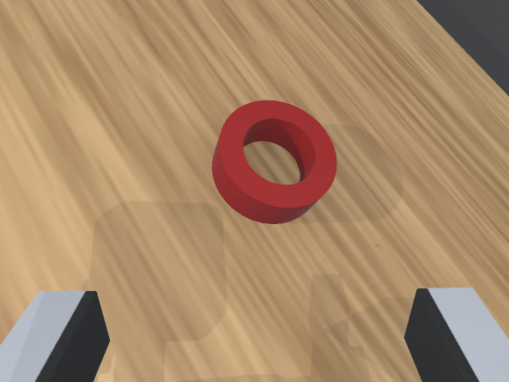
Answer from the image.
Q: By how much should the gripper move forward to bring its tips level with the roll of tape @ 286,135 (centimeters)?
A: The roll of tape @ 286,135: 9.8 cm.
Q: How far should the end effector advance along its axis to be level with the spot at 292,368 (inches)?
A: It's 1.0 in.
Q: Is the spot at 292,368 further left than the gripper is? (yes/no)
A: No
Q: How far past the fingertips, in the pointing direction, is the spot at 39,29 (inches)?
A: Approximately 4.8 in.
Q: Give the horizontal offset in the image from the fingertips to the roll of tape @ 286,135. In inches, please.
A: 0.5 in right.
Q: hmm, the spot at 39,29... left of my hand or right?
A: For the spot at 39,29, it's left.
